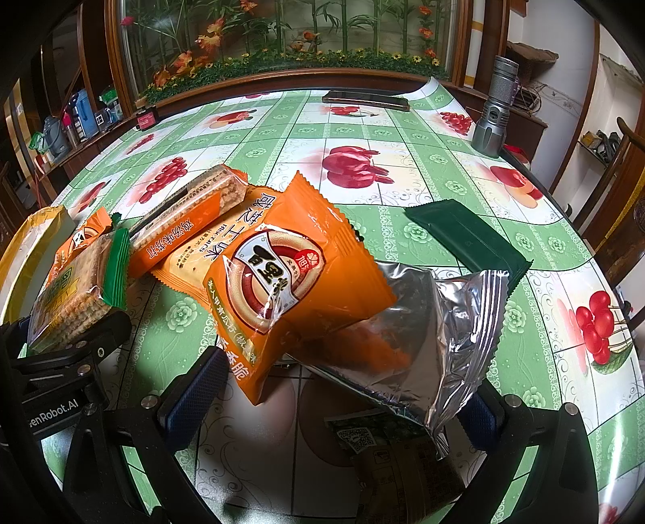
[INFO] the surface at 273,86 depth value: 89.8 centimetres
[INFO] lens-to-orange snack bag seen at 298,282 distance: 7.8 centimetres
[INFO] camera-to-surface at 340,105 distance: 36.1 centimetres
